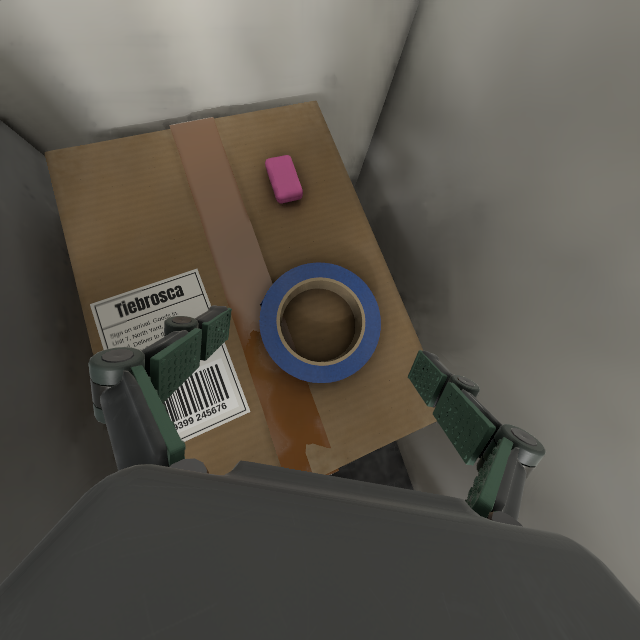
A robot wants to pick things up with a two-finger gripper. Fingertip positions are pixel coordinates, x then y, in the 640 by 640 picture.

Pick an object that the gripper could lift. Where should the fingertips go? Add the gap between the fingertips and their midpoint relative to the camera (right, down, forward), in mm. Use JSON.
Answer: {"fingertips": [[261, 188], [306, 179]], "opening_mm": 52, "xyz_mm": [-40, -151, 255]}

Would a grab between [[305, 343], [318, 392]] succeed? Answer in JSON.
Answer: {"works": true}

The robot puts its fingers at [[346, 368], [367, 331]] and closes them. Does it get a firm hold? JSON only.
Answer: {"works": false, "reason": "too_narrow"}

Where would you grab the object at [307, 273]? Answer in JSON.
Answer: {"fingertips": [[339, 337], [374, 362]]}

